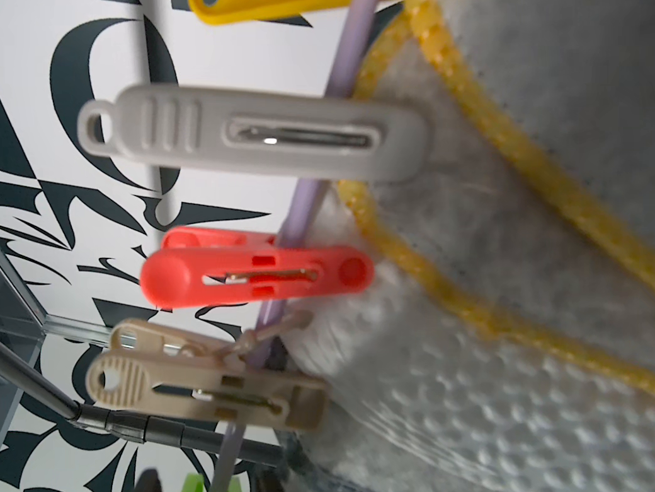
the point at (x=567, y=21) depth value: 73 mm
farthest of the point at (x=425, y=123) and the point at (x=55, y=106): the point at (x=55, y=106)
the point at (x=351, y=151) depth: 76 mm
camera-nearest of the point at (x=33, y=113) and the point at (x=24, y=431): the point at (x=33, y=113)
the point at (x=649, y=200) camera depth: 79 mm
